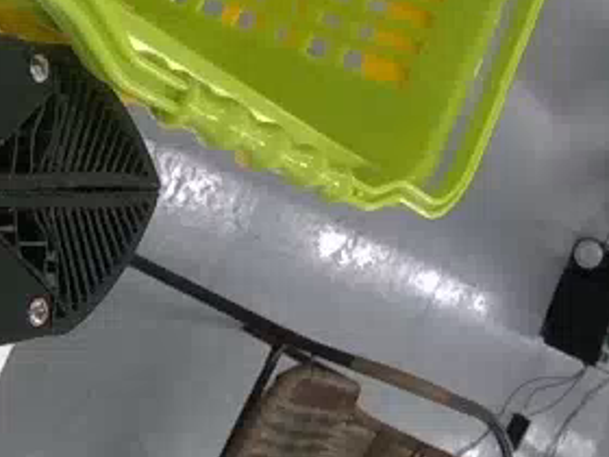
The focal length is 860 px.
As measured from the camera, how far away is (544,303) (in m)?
4.114

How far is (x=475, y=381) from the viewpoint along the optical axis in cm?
365.0

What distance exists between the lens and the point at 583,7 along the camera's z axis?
3.135 meters

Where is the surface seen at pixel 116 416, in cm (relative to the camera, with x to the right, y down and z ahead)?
(-37.0, 37.5, 179.1)

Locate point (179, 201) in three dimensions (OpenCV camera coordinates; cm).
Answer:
(-23.5, -5.4, 168.6)

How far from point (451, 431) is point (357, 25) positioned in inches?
139.27

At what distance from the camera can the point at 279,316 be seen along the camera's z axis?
214.8 centimetres

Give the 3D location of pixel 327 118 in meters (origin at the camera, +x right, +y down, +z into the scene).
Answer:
(0.010, -0.045, 0.347)

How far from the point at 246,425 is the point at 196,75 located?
1230mm

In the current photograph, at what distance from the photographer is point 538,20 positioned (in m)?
2.811

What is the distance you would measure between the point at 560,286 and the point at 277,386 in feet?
10.126

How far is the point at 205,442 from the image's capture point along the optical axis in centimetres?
208.5

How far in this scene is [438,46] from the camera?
13.11 inches

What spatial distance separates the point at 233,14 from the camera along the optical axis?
37.2 centimetres

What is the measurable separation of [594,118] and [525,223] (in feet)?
2.237

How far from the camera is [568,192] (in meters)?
3.818

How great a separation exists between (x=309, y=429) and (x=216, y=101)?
140.1 cm
